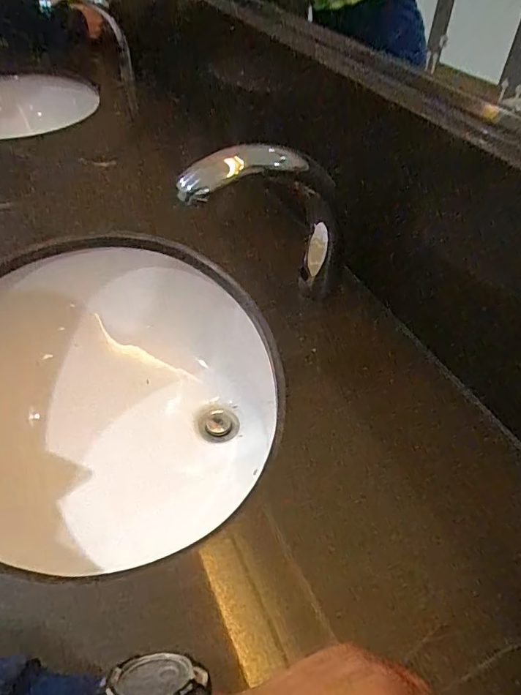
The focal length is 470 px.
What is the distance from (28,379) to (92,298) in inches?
5.49

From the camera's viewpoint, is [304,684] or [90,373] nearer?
[304,684]

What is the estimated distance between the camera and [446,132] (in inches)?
17.18

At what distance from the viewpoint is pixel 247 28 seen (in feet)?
2.53

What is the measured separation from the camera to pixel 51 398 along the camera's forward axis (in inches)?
24.85

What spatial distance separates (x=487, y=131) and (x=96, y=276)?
51.1 cm

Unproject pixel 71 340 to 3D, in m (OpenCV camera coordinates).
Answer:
(-0.261, -0.010, 0.651)

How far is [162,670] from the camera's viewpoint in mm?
237

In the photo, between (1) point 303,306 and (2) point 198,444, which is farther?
(2) point 198,444

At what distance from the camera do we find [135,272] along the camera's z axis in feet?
2.24

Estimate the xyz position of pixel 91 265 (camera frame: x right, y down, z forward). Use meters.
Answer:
(-0.236, -0.115, 0.659)

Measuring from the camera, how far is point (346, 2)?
50.43 inches

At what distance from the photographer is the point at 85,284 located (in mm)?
667

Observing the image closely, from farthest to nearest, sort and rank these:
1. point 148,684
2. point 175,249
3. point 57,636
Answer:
point 175,249
point 57,636
point 148,684

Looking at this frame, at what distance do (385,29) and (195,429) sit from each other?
47.59 inches

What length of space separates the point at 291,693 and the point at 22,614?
0.603 ft

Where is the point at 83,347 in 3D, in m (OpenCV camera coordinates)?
(-0.249, 0.001, 0.661)

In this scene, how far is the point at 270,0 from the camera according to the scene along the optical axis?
1251 mm

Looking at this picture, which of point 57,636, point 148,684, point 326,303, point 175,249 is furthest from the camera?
point 175,249

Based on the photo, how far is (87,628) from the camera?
11.71 inches

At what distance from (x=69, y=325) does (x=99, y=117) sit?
0.54m

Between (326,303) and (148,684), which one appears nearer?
(148,684)

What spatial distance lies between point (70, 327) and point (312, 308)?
1.110ft
